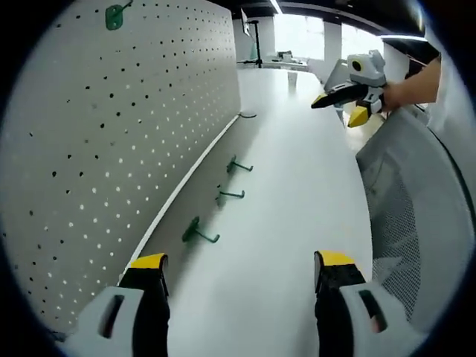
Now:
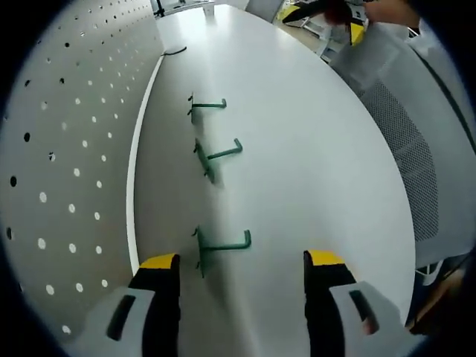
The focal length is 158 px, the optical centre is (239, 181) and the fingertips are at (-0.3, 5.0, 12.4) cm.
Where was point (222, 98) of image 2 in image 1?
[252, 165]
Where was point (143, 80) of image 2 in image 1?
[207, 137]
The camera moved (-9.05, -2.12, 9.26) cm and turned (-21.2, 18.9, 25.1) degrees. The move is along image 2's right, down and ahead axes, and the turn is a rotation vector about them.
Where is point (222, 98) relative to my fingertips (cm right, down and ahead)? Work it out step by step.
In image 1: (252, 165)
Lens distortion: small
Without the rotation = (252, 165) rotated by (21.2, -18.9, -25.1) degrees = (175, 108)
Disparity in x = 175 - 222 = -47 px
Pixels from centre = 175 - 239 = -64 px
Depth = (focal length * move right - pixels from centre * move ahead) / disparity = (158 * (-9.05) - (-64) * 9.26) / (-47) = (-1429.9 - (-592.64)) / (-47) = -837.26 / (-47) = 17.8 cm
Right of the camera: about -2.2 cm
Down from the camera: about -10.5 cm
From the fingertips = (right, down, depth) - fingertips = (-2.2, -10.5, 17.8) - (-0.3, 5.0, 12.4) = (-1.9, -15.5, 5.4) cm
Between the fingers? no
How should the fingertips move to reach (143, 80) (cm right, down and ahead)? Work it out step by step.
In image 1: (207, 137)
Lens distortion: too large to triangulate
Depth: about 17.3 cm
Right of the camera: about -15.0 cm
Down from the camera: about -15.8 cm
From the fingertips = (right, down, depth) - fingertips = (-15.0, -15.8, 17.3) - (-0.3, 5.0, 12.4) = (-14.7, -20.8, 4.9) cm
Between the fingers? no
